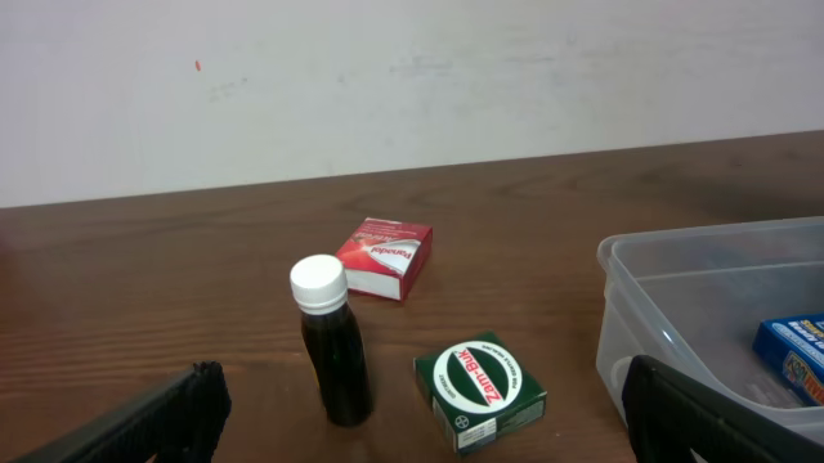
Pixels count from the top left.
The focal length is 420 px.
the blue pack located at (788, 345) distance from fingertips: 29.1 cm
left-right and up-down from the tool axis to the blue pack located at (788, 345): right: 23.5 cm, down: 10.7 cm
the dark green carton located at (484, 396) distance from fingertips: 17.3 cm
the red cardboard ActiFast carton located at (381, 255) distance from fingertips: 27.8 cm
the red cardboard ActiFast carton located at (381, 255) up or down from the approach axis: down
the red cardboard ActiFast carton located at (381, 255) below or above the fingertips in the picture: above
